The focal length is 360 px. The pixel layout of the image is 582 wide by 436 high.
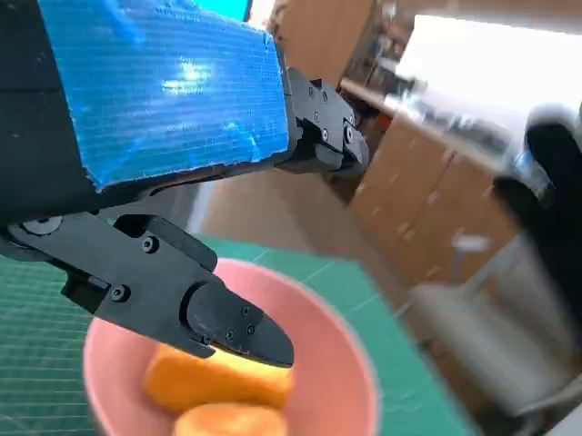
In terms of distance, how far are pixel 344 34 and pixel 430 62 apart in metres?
0.983

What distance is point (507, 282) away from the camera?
135.2 centimetres

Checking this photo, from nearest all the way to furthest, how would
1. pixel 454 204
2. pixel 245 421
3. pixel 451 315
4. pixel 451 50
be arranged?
pixel 245 421 < pixel 451 315 < pixel 454 204 < pixel 451 50

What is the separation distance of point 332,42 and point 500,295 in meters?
2.849

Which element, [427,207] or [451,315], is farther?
[427,207]

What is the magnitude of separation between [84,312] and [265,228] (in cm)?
165.2

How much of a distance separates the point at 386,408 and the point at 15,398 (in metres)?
0.321

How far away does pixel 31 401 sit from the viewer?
250mm

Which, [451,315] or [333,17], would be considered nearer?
[451,315]

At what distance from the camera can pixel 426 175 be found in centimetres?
200.9

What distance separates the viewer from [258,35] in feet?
0.261

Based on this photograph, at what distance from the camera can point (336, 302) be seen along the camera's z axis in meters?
0.500

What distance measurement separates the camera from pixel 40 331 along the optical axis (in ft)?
0.975

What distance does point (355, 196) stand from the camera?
257.6 cm

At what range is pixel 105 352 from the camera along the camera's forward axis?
0.217 metres

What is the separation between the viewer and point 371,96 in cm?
271.9

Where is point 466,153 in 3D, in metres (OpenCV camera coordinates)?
(0.892, -0.340, 1.795)

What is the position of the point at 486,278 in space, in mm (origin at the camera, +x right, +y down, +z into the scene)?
(745, 221, 1345)

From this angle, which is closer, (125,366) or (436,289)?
(125,366)

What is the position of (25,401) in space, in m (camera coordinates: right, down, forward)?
(-0.186, 0.128, 0.249)

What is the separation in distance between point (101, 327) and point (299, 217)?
2.059 m

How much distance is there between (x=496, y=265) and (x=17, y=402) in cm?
144.2

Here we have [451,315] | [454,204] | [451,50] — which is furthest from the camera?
[451,50]
